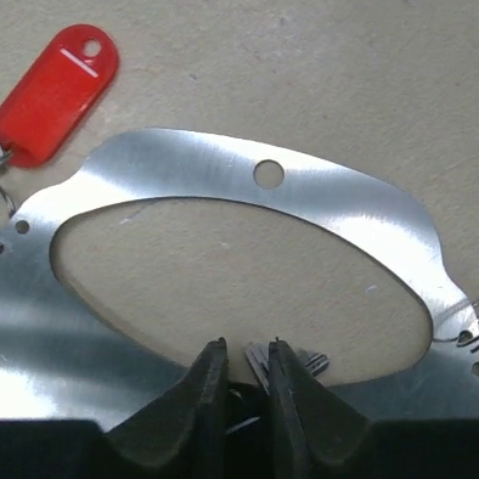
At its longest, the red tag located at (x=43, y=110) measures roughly 45 millimetres.
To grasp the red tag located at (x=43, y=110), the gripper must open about 22 millimetres.
